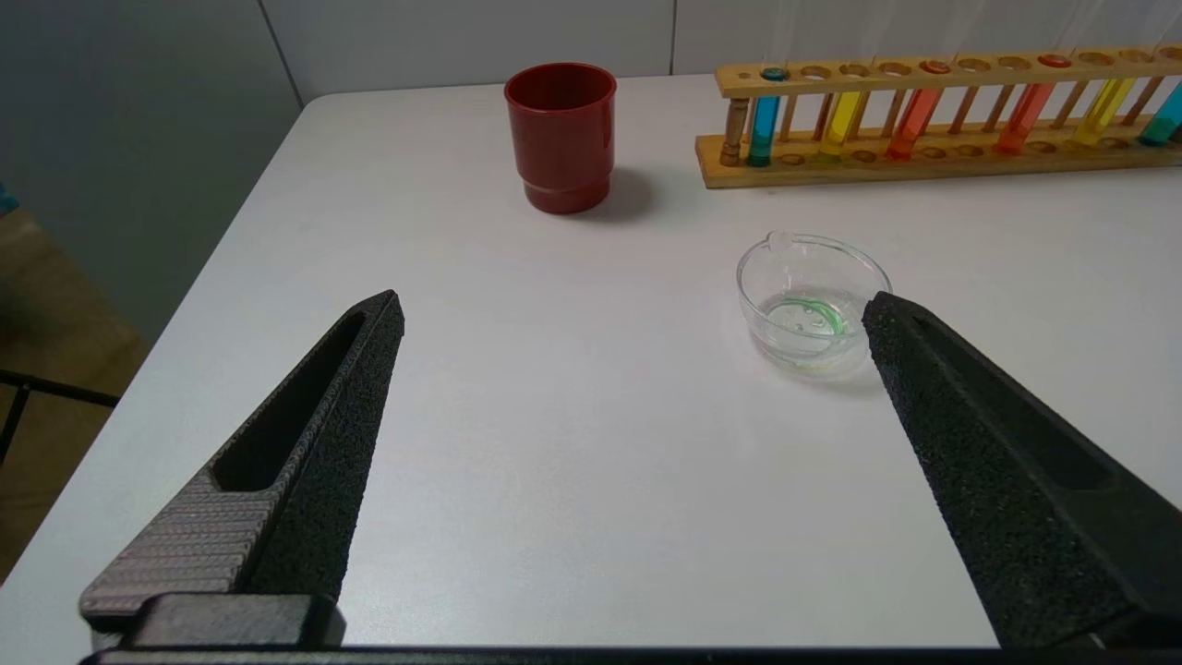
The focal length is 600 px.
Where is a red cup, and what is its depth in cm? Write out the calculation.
Position in the image: (560, 93)
Edge pixels: (560, 63), (560, 213)
Apparent size = 213 - 63 = 150 px
Actual size ≈ 11.5 cm
Depth = focal length × actual size / apparent size = 600 × 11.5 / 150 = 46.0 cm
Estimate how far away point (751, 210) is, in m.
0.464
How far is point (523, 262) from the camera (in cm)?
43.2
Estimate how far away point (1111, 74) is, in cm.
42.4
